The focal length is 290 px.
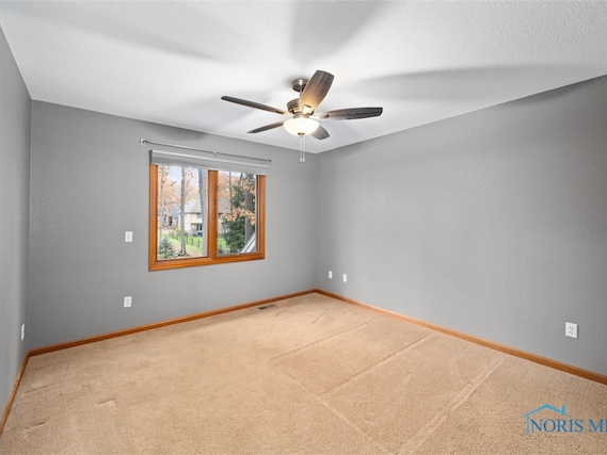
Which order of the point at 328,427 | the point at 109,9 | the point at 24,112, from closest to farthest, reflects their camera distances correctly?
the point at 109,9 < the point at 328,427 < the point at 24,112

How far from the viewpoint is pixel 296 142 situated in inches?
164

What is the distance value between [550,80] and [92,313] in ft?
15.3

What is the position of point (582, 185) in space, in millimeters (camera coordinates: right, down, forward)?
(2281, -340, 2396)

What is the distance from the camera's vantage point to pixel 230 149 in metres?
3.88

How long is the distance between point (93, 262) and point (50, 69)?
1.77 meters

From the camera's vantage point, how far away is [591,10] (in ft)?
5.10

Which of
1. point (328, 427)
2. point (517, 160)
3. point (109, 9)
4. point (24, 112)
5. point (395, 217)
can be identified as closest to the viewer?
point (109, 9)

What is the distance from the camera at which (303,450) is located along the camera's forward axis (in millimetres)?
1602

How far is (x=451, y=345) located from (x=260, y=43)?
317 cm

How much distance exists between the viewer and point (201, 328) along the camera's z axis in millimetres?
3291

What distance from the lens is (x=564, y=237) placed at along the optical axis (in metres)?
2.49

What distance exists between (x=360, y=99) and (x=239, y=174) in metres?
2.05

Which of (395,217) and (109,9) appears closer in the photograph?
(109,9)

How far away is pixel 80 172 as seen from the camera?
2827mm

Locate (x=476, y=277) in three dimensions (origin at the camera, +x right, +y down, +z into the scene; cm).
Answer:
(180, 52, 303)

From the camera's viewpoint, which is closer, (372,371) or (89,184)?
(372,371)

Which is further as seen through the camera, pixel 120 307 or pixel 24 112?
pixel 120 307

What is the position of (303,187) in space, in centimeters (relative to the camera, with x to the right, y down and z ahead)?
(-1, -66, 469)

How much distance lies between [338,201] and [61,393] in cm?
371

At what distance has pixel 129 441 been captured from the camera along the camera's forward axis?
1.63 m

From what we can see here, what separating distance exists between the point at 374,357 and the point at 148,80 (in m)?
3.08

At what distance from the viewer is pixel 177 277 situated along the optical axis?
3.48 meters
